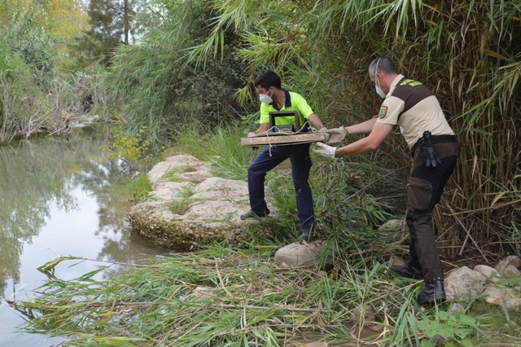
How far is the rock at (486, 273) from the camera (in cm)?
345.5
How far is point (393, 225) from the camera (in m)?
4.49
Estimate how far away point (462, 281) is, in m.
3.34
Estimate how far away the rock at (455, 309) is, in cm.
320.7
